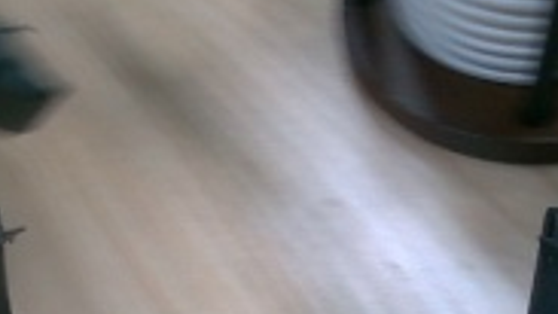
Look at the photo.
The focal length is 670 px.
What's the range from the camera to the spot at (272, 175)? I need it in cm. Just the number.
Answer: 19.5
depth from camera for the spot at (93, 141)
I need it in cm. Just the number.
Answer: 21.5
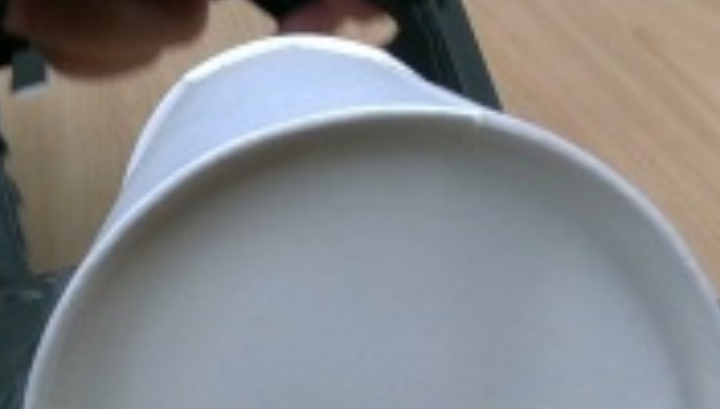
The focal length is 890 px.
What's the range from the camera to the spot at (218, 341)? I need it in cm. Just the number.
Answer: 6.6
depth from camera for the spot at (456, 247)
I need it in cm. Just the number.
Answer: 6.8
